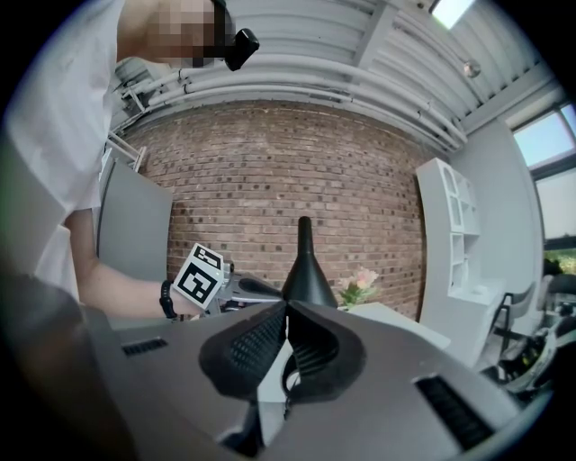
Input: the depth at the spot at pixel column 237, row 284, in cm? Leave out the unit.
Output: 23.5
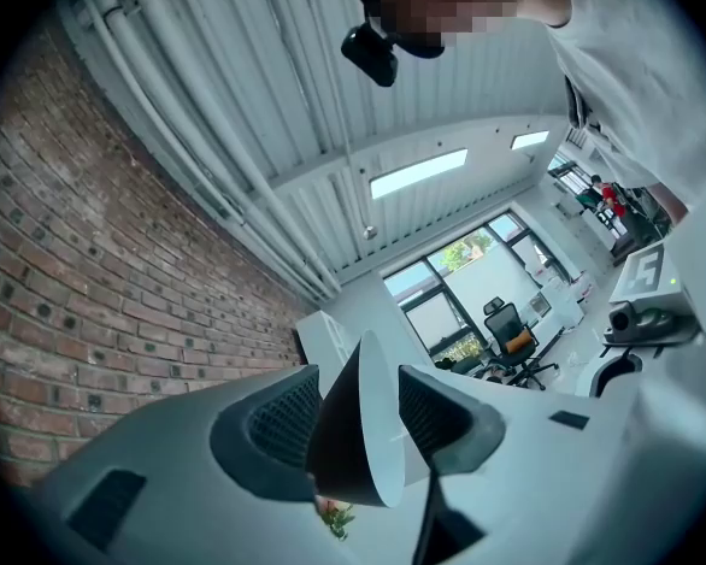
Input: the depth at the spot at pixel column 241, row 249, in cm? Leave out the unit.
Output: 134.5
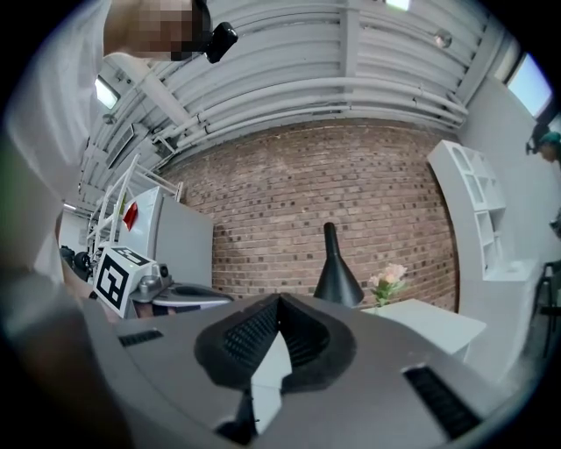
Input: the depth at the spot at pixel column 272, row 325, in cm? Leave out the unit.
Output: 9.2
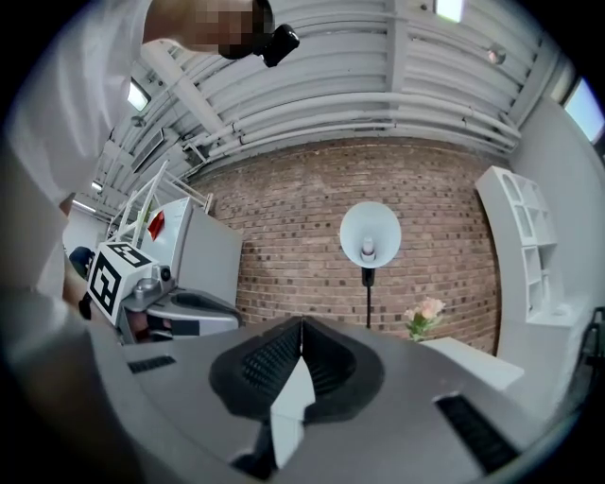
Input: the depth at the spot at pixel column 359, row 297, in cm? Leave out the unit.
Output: 85.9
